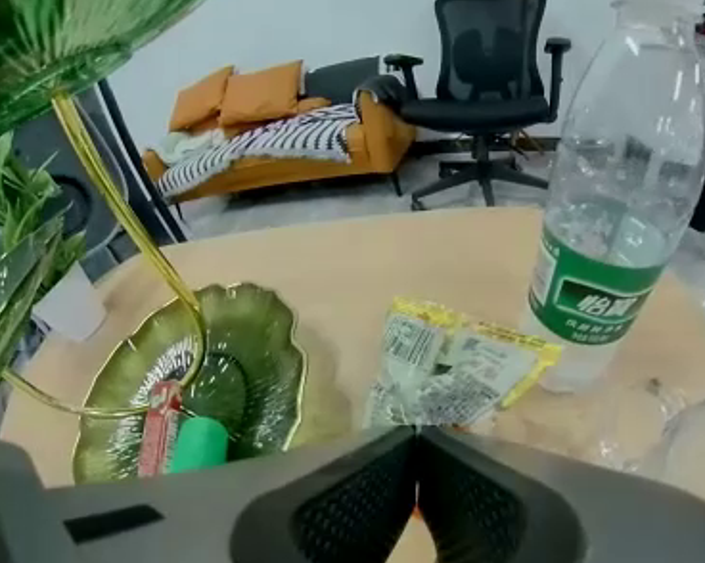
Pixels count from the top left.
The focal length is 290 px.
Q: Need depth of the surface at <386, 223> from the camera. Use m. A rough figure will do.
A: 0.38 metres
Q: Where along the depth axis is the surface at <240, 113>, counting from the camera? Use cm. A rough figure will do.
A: 170 centimetres
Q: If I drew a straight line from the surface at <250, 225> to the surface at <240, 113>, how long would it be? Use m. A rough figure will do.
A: 0.73 metres
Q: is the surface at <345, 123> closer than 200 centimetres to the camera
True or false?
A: True
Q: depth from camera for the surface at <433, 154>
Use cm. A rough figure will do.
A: 175 centimetres
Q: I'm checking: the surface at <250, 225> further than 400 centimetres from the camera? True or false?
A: False
